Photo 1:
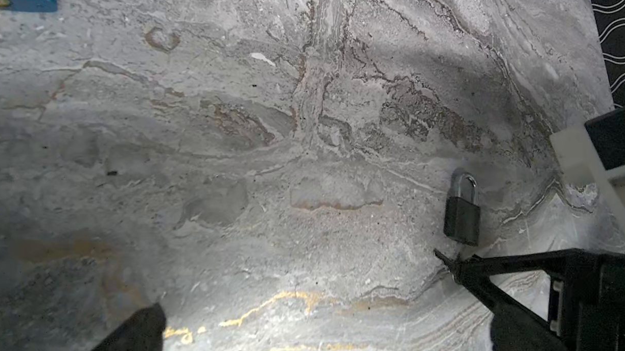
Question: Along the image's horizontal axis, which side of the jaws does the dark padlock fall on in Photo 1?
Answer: Right

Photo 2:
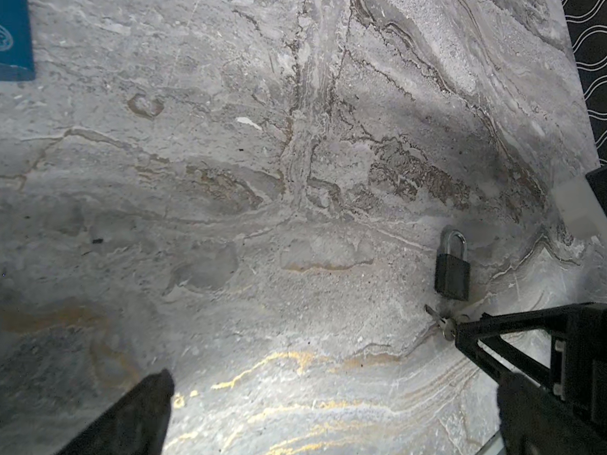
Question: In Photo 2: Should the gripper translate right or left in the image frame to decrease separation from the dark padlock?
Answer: Right

